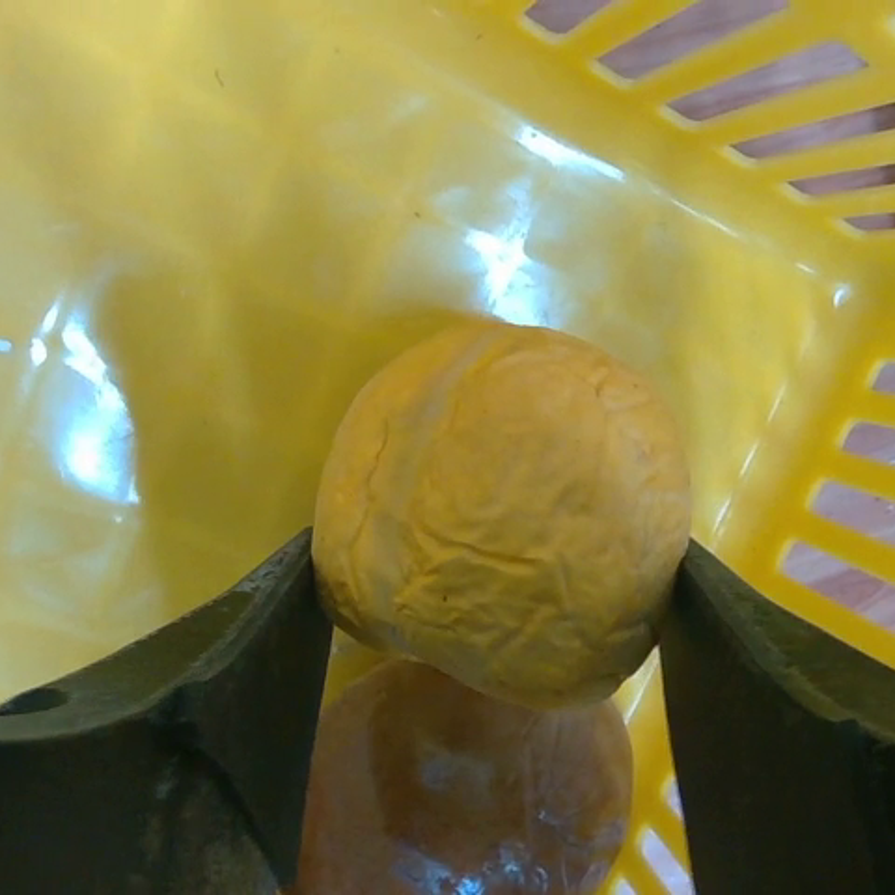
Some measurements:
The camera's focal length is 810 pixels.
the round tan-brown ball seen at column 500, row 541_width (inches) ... 2.1
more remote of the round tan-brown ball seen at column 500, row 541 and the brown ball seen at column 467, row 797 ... brown ball
